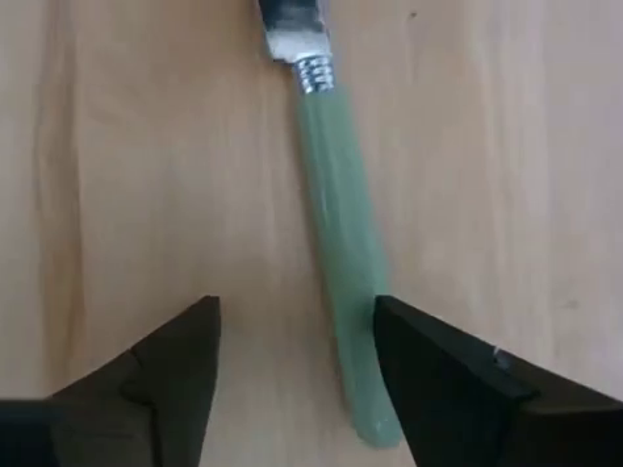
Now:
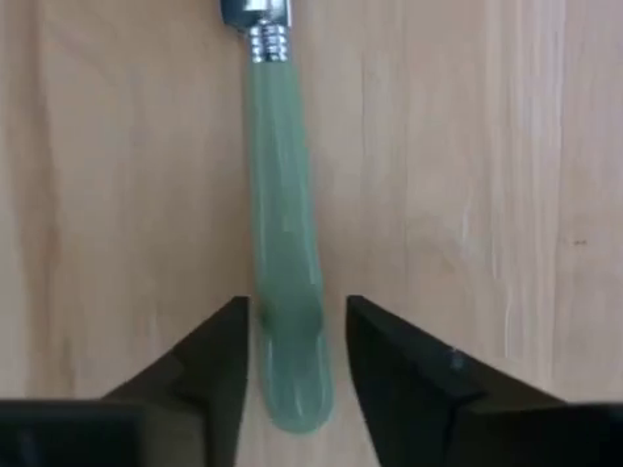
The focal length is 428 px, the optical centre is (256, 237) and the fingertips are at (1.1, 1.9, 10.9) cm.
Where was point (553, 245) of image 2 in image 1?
[548, 304]
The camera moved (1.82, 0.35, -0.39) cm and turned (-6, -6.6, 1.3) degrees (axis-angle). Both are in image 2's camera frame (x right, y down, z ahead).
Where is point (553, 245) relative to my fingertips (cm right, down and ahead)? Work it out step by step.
Match in image 1: (548, 304)
Lens distortion: small
Corrected for the turn = (548, 304) rotated by (6, 6.6, -1.3) degrees = (624, 255)
Parallax in x = 624 - 553 = 71 px
Pixels from centre = 624 - 256 = 368 px
Depth = (focal length × move right - pixels from centre × move ahead) / parallax = (428 × 1.82 - 368 × (-0.39)) / 71 = (778.96 - (-143.52)) / 71 = 922.48 / 71 = 13.0 cm
Right of the camera ≈ 9.2 cm
Down from the camera ≈ 0.2 cm
Offset = (right, down, depth) - fingertips = (9.2, 0.2, 13.0) - (1.1, 1.9, 10.9) = (8.1, -1.7, 2.1) cm
Is that point where the fingertips would close? no
